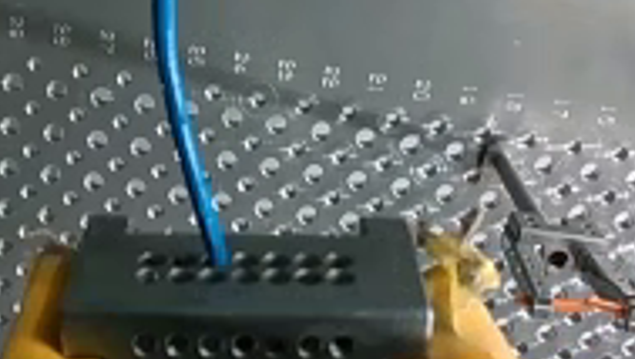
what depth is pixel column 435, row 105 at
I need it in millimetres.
around 465 millimetres

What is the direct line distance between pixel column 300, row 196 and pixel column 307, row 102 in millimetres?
around 45 millimetres

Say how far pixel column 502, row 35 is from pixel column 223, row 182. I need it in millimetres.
around 143 millimetres

